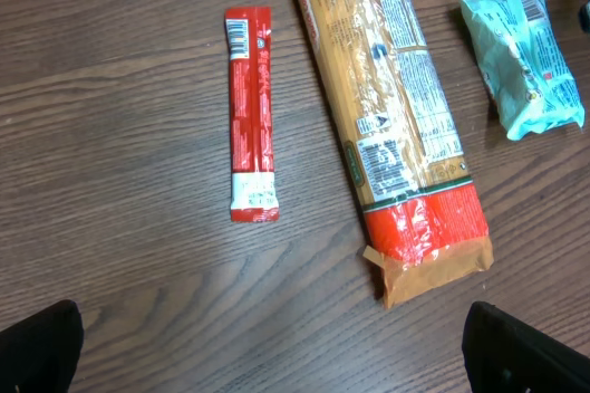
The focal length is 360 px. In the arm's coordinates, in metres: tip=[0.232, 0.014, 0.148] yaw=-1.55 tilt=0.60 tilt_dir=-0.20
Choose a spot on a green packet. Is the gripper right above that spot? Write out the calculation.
Green packet: pixel (528, 76)
Spot straight below the gripper: (232, 270)
Offset right in the image ≈ 0.215 m
Offset up in the image ≈ 0.143 m
Image right, in the arm's axes = (cos(yaw), sin(yaw)) = (cos(-1.55), sin(-1.55)) = (0.021, -1.000)
Image up, in the arm's axes = (-sin(yaw), cos(yaw)) = (1.000, 0.021)
Move = offset right × image right + offset up × image up = 0.215 × (0.021, -1.000) + 0.143 × (1.000, 0.021) = (0.148, -0.212) m
New position = tip + move = (0.232, 0.014) + (0.148, -0.212) = (0.380, -0.198) m
Length of the move = √(0.148² + (-0.212)²) = 0.259 m
Lined up (within 0.02 m)? 0.259 ≥ 0.02, so no
